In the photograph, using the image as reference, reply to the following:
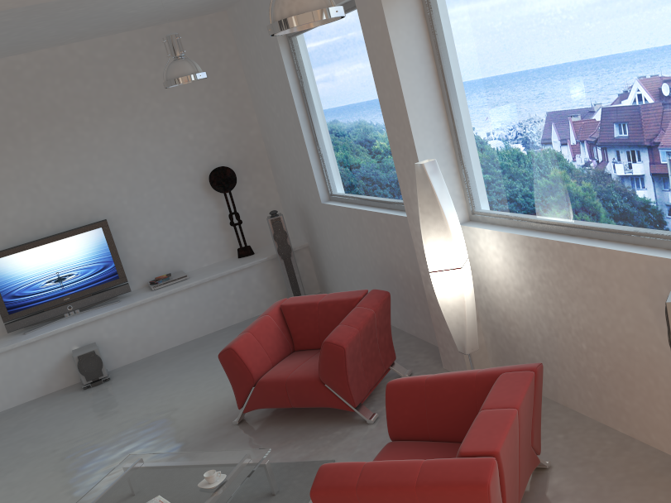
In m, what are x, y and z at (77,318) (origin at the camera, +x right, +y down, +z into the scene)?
(-2.82, 0.74, 8.13)

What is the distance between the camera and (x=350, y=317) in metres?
5.58

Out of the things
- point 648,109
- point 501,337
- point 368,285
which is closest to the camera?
point 648,109

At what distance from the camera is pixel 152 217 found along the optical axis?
28.8ft

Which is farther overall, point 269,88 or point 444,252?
point 269,88

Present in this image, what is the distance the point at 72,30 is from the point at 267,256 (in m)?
3.16

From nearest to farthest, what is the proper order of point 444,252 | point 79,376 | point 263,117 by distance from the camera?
1. point 444,252
2. point 79,376
3. point 263,117

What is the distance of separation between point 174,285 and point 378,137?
334 cm

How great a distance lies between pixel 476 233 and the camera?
5.18 meters

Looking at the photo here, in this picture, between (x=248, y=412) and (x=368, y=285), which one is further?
(x=368, y=285)

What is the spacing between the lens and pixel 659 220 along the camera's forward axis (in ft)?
12.2

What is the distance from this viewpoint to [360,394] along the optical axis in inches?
214

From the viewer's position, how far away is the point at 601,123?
3.88 m

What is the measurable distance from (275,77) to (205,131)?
1361mm

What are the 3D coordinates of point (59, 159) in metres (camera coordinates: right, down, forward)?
(-3.07, -1.03, 8.32)

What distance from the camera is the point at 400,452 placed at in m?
4.06

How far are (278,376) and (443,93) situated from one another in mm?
2439

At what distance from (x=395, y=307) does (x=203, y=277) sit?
258 centimetres

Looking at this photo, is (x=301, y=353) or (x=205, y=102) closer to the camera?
(x=301, y=353)

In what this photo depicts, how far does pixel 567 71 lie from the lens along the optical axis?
157 inches

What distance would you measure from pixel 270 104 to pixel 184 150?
122cm

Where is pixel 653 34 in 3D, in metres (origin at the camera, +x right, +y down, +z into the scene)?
(1.49, -1.02, 3.39)

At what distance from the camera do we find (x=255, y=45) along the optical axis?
8.26 metres
